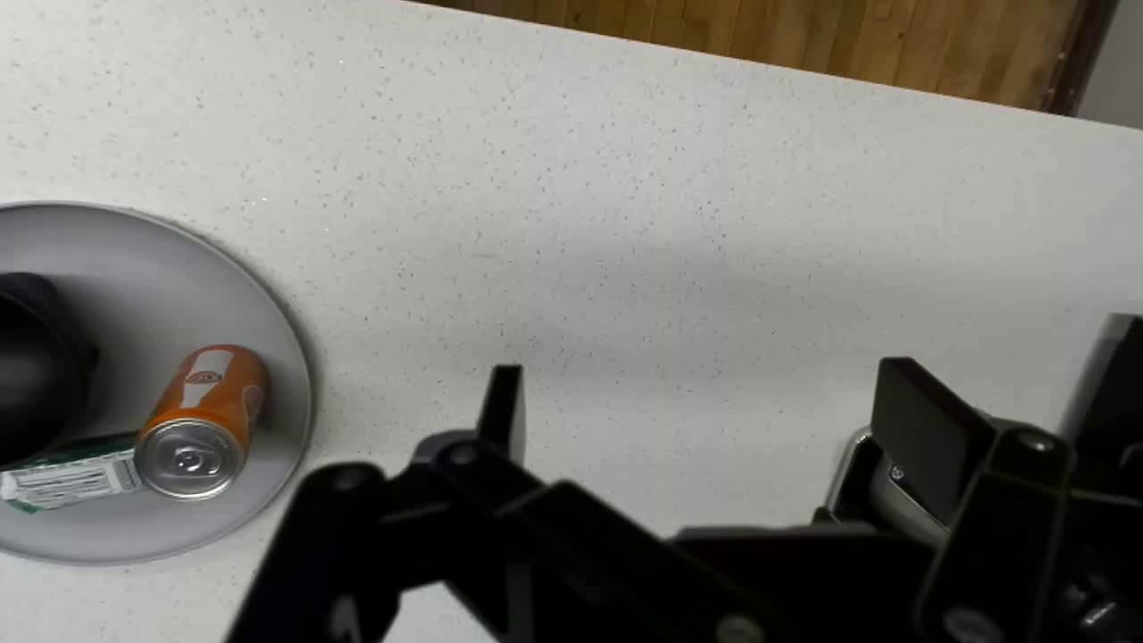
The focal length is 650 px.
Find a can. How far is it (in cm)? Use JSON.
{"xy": [192, 449], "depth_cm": 36.6}
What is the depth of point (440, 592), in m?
0.57
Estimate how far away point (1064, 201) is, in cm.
59.5
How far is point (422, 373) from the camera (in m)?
0.50
